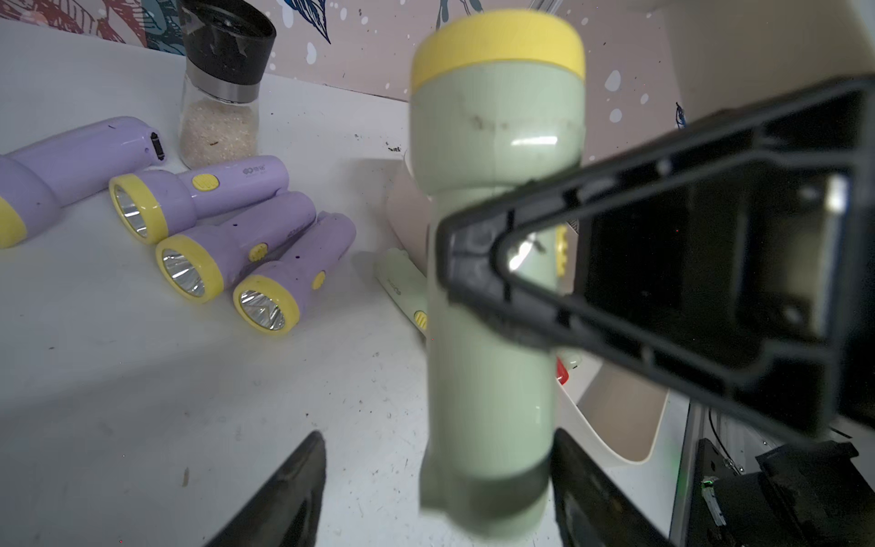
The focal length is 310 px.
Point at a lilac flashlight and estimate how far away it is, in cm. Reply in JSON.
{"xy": [271, 297], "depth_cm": 20.7}
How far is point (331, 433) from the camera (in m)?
0.216
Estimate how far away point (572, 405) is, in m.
0.242
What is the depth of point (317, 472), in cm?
8.8
